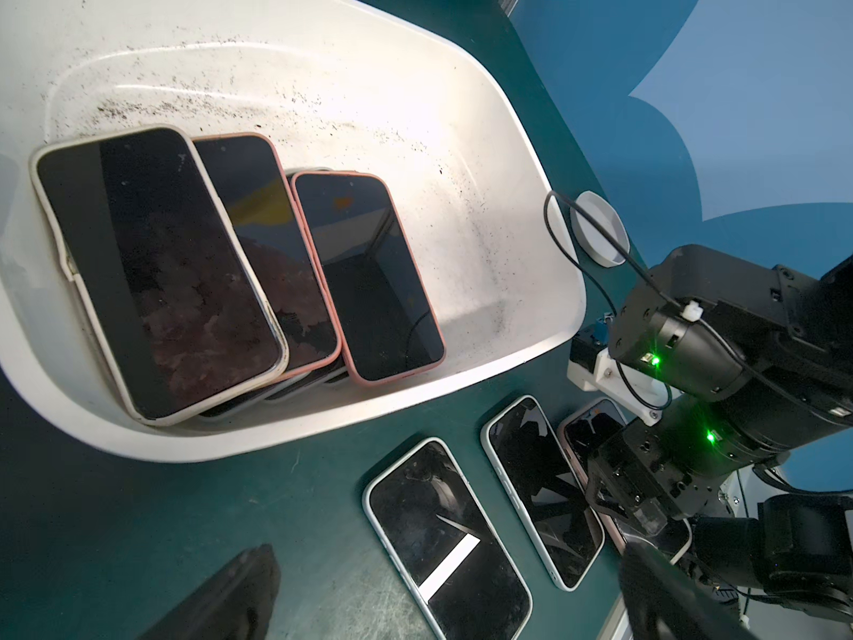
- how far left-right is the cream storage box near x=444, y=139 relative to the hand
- For the cream storage box near x=444, y=139: 6 mm to the left.
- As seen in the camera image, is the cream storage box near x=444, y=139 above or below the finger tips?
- The cream storage box near x=444, y=139 appears above the finger tips in the camera image.
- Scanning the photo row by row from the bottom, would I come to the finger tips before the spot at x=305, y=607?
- No.
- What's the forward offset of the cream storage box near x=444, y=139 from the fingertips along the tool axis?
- Roughly 363 mm.
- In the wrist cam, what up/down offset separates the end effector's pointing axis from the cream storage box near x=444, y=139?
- Target offset 99 mm up.
